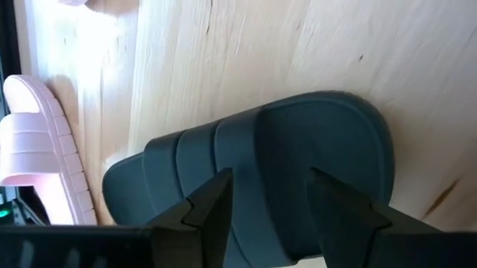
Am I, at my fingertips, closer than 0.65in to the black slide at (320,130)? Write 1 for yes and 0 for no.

0

